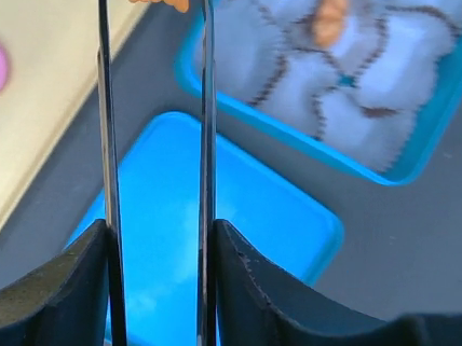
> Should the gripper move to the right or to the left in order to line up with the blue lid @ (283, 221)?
Right.
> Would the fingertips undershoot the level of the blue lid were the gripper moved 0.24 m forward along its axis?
No.
